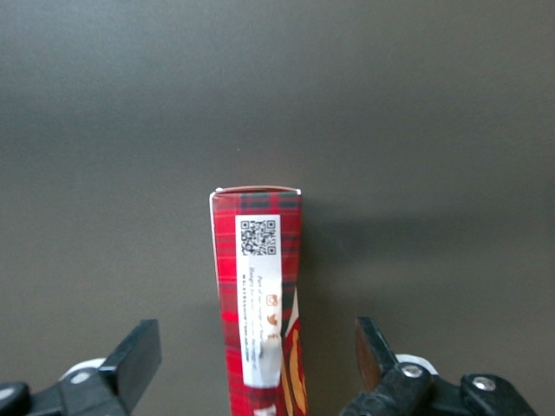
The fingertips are 8.8 cm off the table.
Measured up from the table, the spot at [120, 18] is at 0.0 cm.
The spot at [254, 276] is 9.6 cm above the table.
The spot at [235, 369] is 8.6 cm above the table.
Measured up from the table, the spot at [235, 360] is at 8.7 cm.
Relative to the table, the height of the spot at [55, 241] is 0.0 cm.
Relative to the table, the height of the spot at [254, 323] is 9.4 cm.
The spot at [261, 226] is 9.8 cm above the table.
